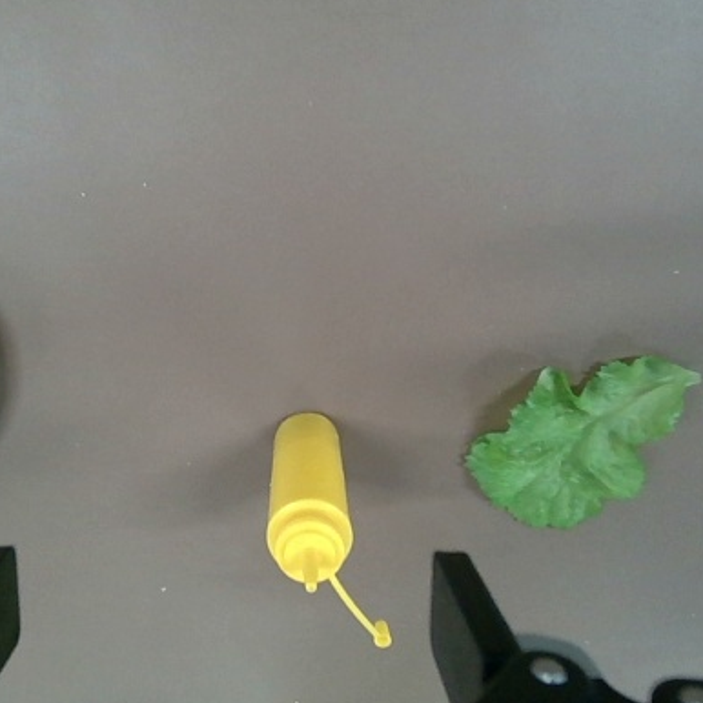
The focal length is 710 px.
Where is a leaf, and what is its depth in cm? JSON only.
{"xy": [561, 458], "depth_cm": 50.7}
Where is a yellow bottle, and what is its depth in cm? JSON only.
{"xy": [312, 534], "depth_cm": 37.4}
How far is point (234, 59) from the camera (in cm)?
45.3
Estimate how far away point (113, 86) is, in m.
0.459
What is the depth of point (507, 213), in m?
0.474
